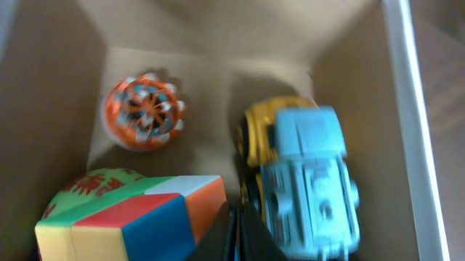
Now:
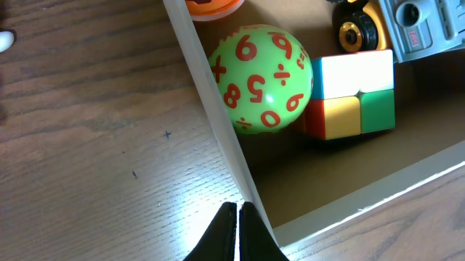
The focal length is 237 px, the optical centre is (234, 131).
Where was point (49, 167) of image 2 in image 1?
out of view
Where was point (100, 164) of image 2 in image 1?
out of view
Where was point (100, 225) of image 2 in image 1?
out of view
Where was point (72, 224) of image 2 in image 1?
out of view
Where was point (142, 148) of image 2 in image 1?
out of view
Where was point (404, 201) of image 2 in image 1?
out of view
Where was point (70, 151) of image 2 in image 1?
out of view
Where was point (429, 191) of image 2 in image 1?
out of view
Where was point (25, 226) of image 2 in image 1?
out of view
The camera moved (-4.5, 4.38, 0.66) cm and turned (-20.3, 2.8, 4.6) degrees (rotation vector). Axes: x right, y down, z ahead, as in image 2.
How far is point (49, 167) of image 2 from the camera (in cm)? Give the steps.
Match in image 1: out of view, so can't triangulate
Depth ≈ 16.4 cm
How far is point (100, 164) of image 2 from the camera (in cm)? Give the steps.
Match in image 1: out of view, so can't triangulate
Depth ≈ 17.0 cm
